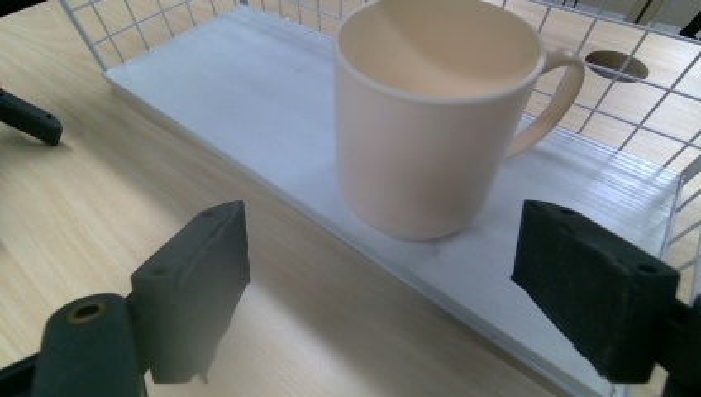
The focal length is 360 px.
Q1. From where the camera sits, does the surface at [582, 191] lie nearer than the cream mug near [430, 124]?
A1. no

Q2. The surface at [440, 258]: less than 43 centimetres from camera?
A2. yes

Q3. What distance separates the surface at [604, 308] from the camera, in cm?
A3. approx. 7 centimetres

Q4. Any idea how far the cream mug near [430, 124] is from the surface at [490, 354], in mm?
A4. approx. 115 millimetres

